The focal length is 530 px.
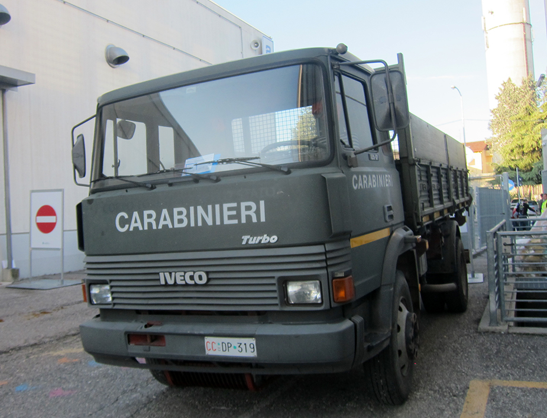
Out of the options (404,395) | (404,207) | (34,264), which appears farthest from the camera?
(34,264)

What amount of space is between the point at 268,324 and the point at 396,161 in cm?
227

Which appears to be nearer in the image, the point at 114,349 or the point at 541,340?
the point at 114,349

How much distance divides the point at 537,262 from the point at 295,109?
4166mm

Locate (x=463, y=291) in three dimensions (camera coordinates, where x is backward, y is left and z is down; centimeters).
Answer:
(-692, -249, 107)

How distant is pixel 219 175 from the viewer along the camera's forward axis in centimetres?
356

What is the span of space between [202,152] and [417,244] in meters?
2.22

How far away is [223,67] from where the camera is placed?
3835 millimetres

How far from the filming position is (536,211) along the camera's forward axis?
20951 millimetres

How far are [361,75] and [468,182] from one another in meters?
5.30

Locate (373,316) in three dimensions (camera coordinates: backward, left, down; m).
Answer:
(-3.73, -0.70, 0.76)

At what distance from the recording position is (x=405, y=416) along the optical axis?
3778 mm

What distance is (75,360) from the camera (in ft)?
18.7

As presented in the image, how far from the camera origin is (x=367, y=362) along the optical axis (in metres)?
3.80

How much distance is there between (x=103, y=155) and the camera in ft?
13.8

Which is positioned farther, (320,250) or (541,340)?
(541,340)

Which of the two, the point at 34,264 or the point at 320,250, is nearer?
the point at 320,250

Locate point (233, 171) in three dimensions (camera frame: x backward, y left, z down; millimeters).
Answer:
(-3527, 266, -254)

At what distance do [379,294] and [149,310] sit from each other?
1634 millimetres

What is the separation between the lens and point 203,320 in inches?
138

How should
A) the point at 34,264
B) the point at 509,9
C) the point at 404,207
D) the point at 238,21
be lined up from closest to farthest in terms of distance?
the point at 404,207
the point at 34,264
the point at 238,21
the point at 509,9

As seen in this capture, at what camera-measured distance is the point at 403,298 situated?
4219mm

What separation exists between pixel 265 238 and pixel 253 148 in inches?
25.2
